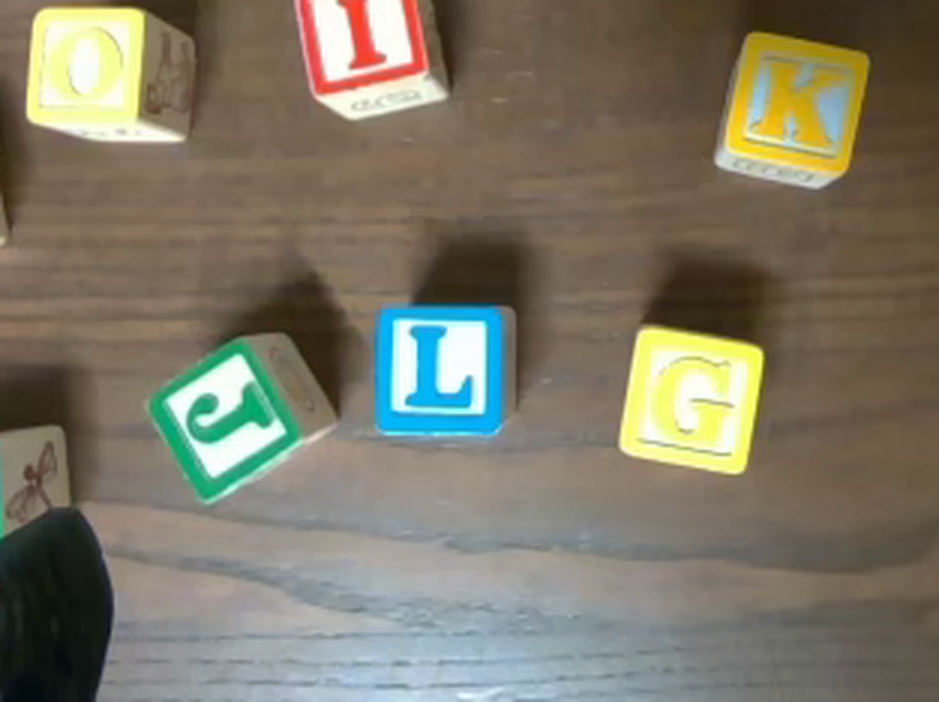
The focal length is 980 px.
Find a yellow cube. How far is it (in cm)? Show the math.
Location: (694, 370)
Edges: (627, 388), (754, 411)
Span in the image = sqrt((754 - 627)**2 + (411 - 388)**2) = 129 px
Real span ~ 3.0 cm
Distance = focal length * real span / span in the image = 980 * 3.0 / 129 = 22.8 cm
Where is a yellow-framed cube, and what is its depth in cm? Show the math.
Location: (115, 64)
Edges: (107, 140), (116, 8)
Span in the image = sqrt((116 - 107)**2 + (140 - 8)**2) = 132 px
Real span ~ 3.4 cm
Distance = focal length * real span / span in the image = 980 * 3.4 / 132 = 25.2 cm
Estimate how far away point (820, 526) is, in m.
0.254
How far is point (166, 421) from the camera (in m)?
0.236
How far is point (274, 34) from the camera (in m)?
0.275
